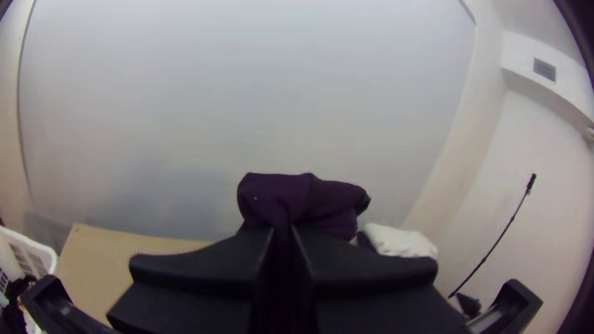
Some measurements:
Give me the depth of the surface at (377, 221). The depth is 99.7 cm.
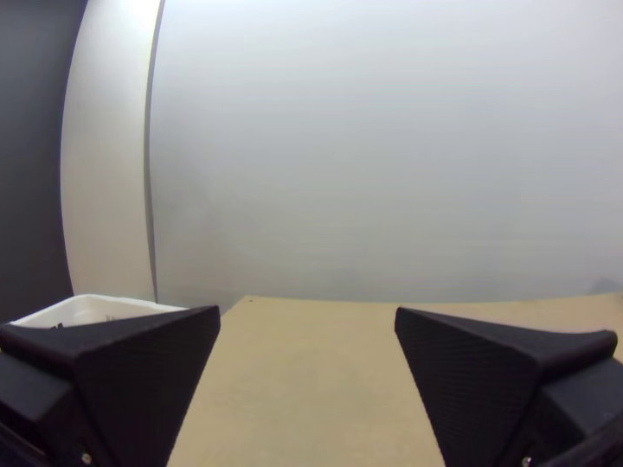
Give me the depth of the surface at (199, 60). The depth is 66.7 cm.
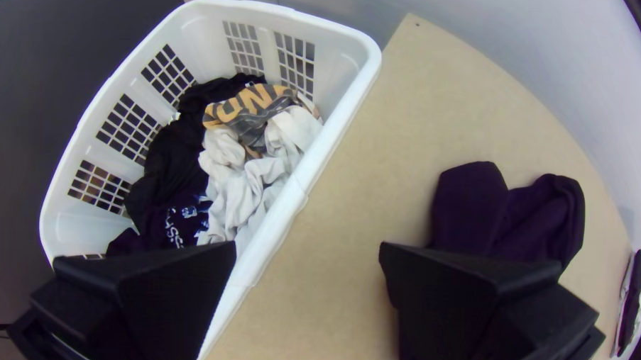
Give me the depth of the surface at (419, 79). The depth is 28.1 cm.
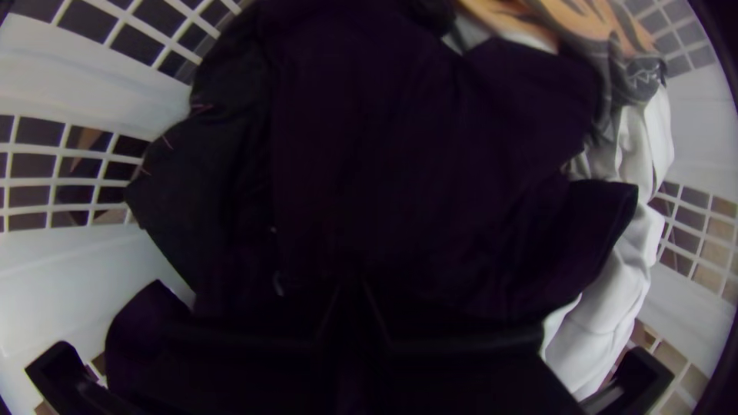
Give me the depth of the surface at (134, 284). The depth is 15.2 cm.
